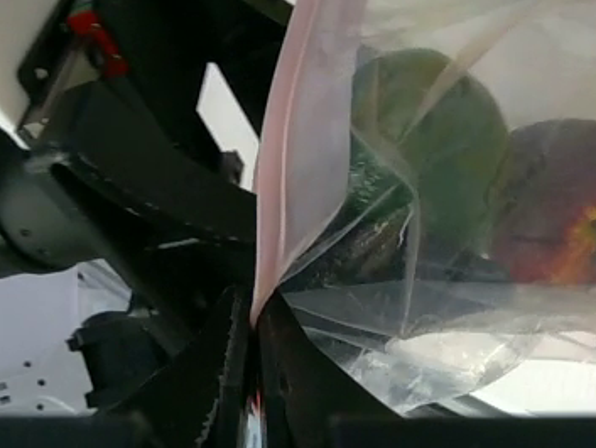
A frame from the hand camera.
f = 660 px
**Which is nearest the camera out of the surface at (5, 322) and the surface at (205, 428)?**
the surface at (205, 428)

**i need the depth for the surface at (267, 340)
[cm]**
10.7 cm

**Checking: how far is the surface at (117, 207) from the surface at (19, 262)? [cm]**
7.3 cm

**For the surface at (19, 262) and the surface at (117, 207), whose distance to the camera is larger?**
the surface at (19, 262)

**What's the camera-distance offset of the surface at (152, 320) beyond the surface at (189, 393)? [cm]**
7.3 cm

